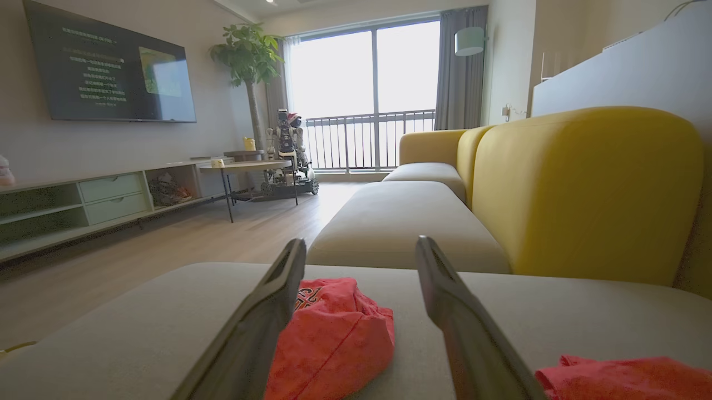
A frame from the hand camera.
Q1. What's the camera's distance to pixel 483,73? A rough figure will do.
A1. about 3.3 m

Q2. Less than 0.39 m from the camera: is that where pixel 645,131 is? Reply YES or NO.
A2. NO

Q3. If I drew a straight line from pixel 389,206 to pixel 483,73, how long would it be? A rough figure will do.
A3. about 3.1 m

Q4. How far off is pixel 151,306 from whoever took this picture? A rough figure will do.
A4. about 0.5 m

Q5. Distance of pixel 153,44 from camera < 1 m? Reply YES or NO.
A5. NO

